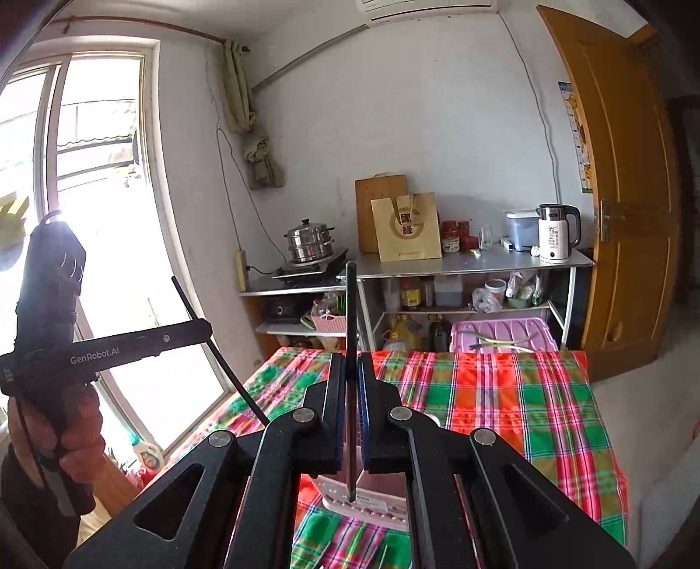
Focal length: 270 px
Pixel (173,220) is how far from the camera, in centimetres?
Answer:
111.6
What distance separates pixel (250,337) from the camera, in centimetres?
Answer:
158.7
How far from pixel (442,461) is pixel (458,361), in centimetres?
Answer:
54.9
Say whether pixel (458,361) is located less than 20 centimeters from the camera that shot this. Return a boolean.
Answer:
False
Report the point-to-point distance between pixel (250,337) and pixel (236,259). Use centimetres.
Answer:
48.7
